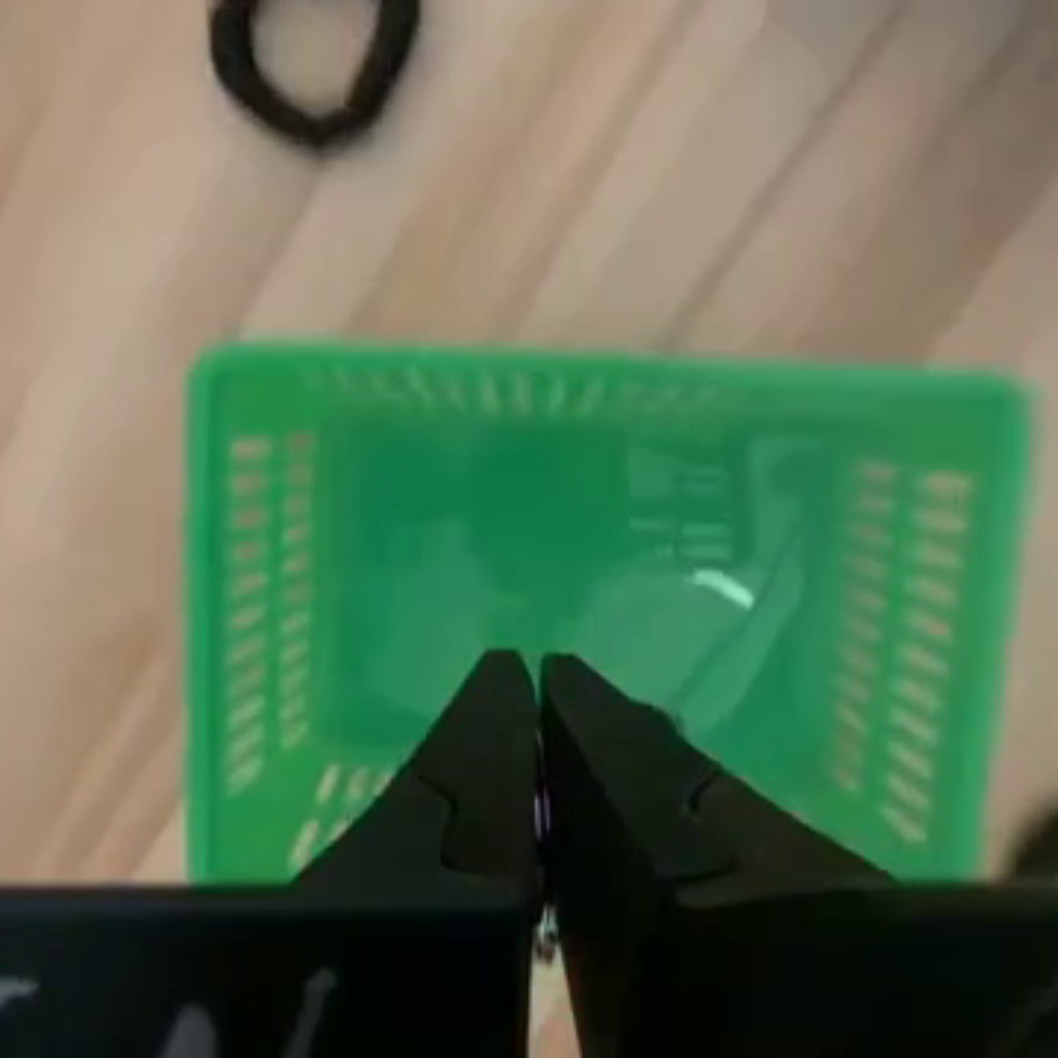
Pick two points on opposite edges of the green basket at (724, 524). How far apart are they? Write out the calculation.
Physical size ≈ 15.1 cm
Edges: (189, 612), (1009, 612)
Size in pixels = 1009 − 189 = 820 px
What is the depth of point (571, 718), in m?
0.086
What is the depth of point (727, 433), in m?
0.219
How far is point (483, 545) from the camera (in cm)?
22.4
